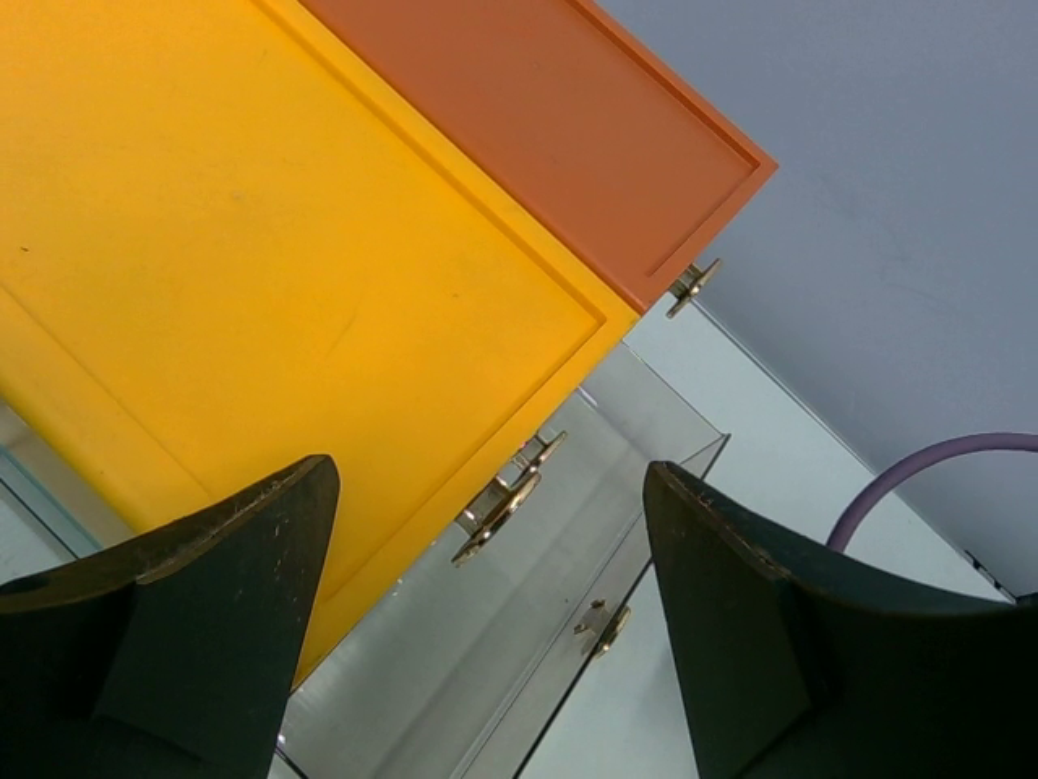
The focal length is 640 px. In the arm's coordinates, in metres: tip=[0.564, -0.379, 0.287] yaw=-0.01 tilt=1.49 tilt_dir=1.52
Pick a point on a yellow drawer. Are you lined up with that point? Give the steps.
Yellow drawer: at (261, 271)
Where the gripper would land if lowered vertically: (455, 507)
Error right in the image ≈ -0.063 m
Error up in the image ≈ 0.062 m
Image right, in the arm's axes = (cos(yaw), sin(yaw)) = (cos(-0.01), sin(-0.01)) = (1.000, -0.010)
Image up, in the arm's axes = (-sin(yaw), cos(yaw)) = (0.010, 1.000)
Move = error right × image right + error up × image up = -0.063 × (1.000, -0.010) + 0.062 × (0.010, 1.000) = (-0.062, 0.063) m
New position = tip + move = (0.564, -0.379) + (-0.062, 0.063) = (0.502, -0.316) m
Distance to move = √((-0.062)² + 0.063²) = 0.088 m
Lined up (within 0.02 m)? 0.088 ≥ 0.02, so no
